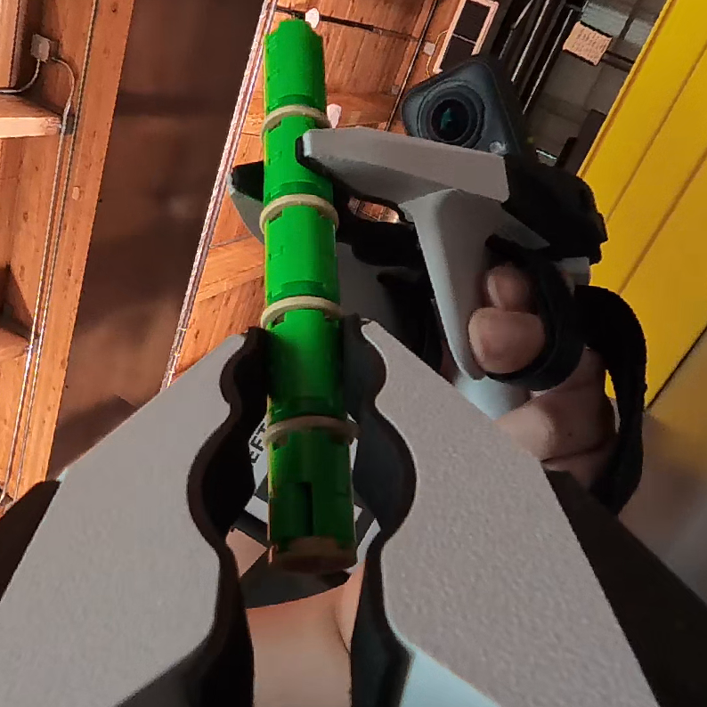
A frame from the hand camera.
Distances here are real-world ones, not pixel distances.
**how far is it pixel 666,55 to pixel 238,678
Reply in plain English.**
A straight line from pixel 666,55 to pixel 238,678 would be 380 millimeters long.

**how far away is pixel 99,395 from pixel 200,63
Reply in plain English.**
The distance from pixel 200,63 to pixel 99,395 is 1992 millimeters.

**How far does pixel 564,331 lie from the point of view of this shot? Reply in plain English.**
Measured from the camera, pixel 564,331 is 212 millimeters away.

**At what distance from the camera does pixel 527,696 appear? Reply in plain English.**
As far as I can tell, pixel 527,696 is 67 millimeters from the camera.

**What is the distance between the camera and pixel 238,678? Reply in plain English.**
The camera is separated from pixel 238,678 by 77 millimeters.

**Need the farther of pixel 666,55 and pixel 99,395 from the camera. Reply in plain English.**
Of pixel 666,55 and pixel 99,395, the camera is farther from pixel 99,395.

